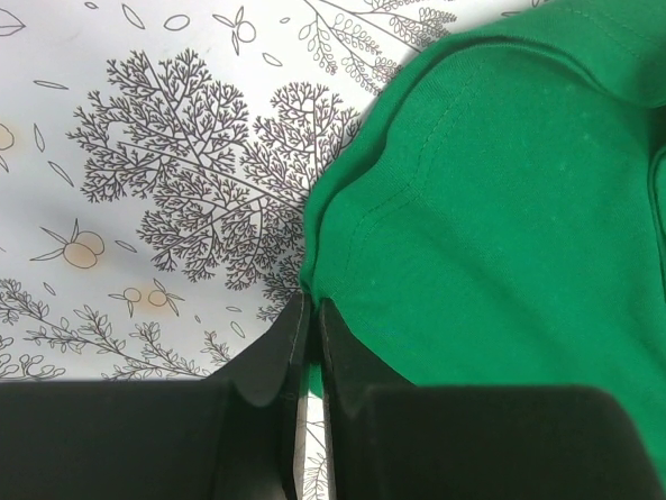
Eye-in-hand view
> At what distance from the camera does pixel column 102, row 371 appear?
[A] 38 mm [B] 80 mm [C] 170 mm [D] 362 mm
C
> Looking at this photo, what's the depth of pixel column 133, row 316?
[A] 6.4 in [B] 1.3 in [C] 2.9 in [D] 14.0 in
A
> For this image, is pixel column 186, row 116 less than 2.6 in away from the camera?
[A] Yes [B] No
B
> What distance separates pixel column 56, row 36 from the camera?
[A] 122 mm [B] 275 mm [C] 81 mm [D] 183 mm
A
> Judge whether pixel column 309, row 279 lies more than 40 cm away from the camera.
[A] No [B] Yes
A
